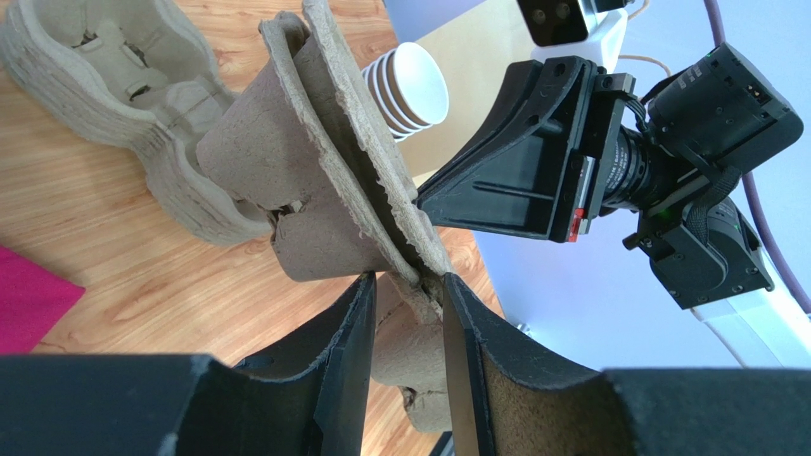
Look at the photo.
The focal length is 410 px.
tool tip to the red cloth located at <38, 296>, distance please 27.7 cm
